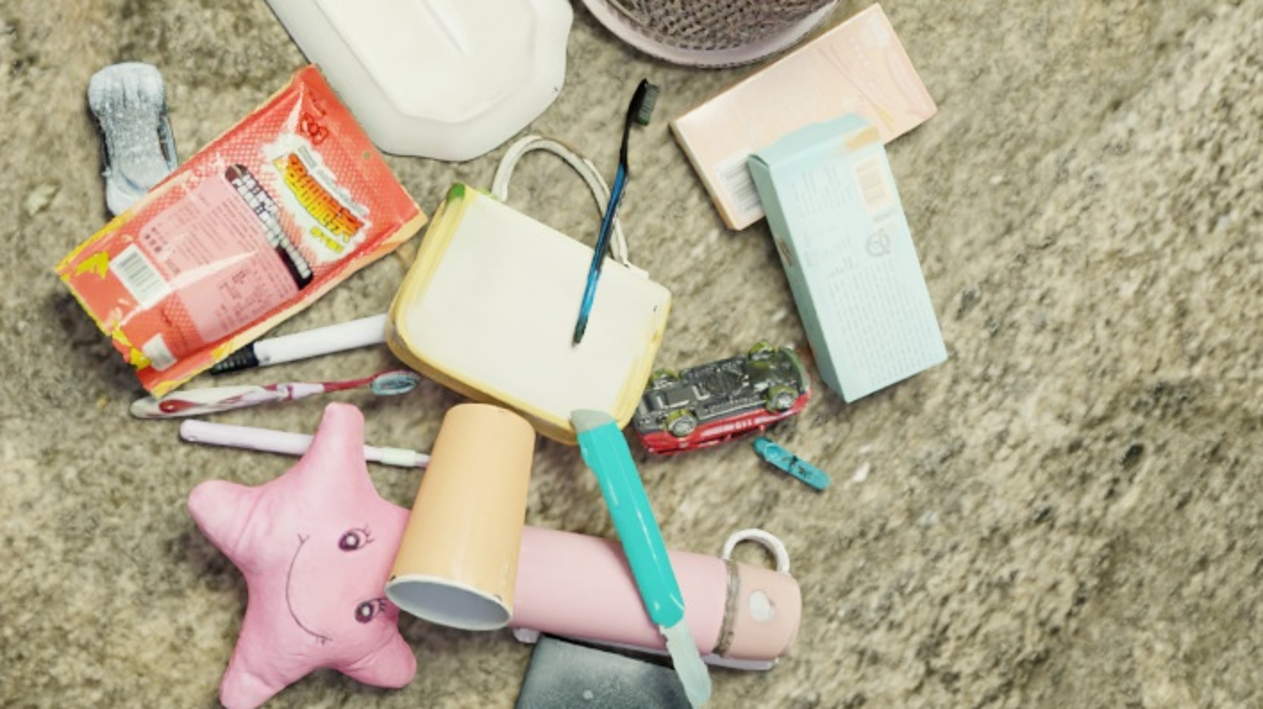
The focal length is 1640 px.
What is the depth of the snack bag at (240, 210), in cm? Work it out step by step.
Opposite edges: (107, 336), (370, 139)
Actual size ~ 20.5 cm
Size in the image = sqrt((370 - 107)**2 + (336 - 139)**2) = 329 px
Depth = focal length * actual size / size in the image = 1640 * 20.5 / 329 = 102.2 cm
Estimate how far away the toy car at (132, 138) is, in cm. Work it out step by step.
Opposite edges: (116, 63), (140, 200)
Actual size ~ 8.7 cm
Size in the image = sqrt((140 - 116)**2 + (200 - 63)**2) = 139 px
Depth = focal length * actual size / size in the image = 1640 * 8.7 / 139 = 102.6 cm
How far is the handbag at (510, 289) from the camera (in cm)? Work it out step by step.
Opposite edges: (590, 162), (475, 401)
Actual size ~ 17.0 cm
Size in the image = sqrt((590 - 475)**2 + (401 - 162)**2) = 265 px
Depth = focal length * actual size / size in the image = 1640 * 17.0 / 265 = 105.2 cm
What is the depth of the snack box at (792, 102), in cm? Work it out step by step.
Opposite edges: (699, 178), (908, 55)
Actual size ~ 15.9 cm
Size in the image = sqrt((908 - 699)**2 + (178 - 55)**2) = 243 px
Depth = focal length * actual size / size in the image = 1640 * 15.9 / 243 = 107.3 cm
